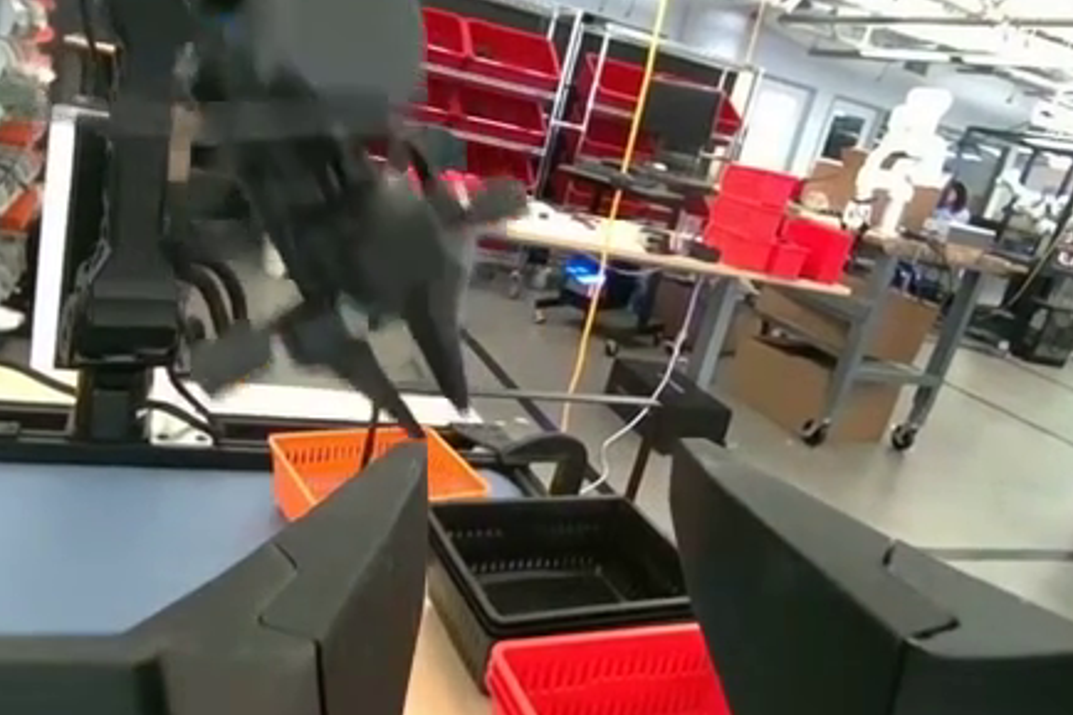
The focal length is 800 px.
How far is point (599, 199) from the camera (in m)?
4.122
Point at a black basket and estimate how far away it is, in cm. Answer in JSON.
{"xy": [557, 565], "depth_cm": 52.2}
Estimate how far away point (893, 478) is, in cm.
324.5
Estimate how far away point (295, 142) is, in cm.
34.3
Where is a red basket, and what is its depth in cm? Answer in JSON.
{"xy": [508, 53], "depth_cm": 423.0}
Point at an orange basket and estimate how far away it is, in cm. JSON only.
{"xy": [315, 456], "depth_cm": 66.5}
